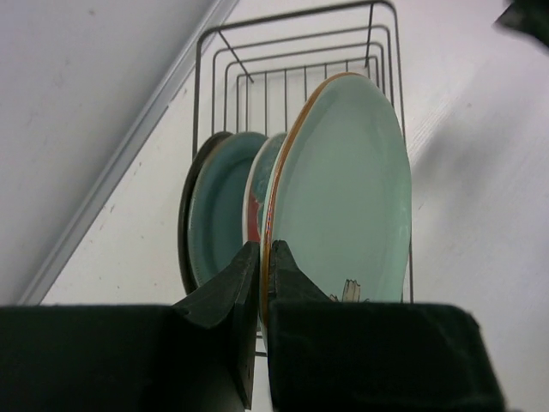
1. Next, the distance between the spot at (3, 109) and the spot at (101, 63).
a) 14.6 centimetres b) 26.2 centimetres c) 8.1 centimetres d) 47.2 centimetres
a
2. Need to know the nearer one: the spot at (208, 154) or the spot at (3, 109).
a) the spot at (208, 154) b) the spot at (3, 109)
a
3. Looking at this photo, what's the depth of the spot at (322, 136)?
a) 10.9 centimetres b) 17.2 centimetres
b
4. Can you tell how far the spot at (455, 231) is from the camera?
a) 218.3 centimetres b) 73.9 centimetres c) 43.0 centimetres d) 127.0 centimetres
c
5. Which is the closer of the two, the spot at (44, 127) or the spot at (225, 399)?
a) the spot at (225, 399) b) the spot at (44, 127)
a
6. Depth reading at the spot at (101, 63)?
a) 17.7 centimetres b) 50.4 centimetres c) 85.0 centimetres d) 29.9 centimetres
b
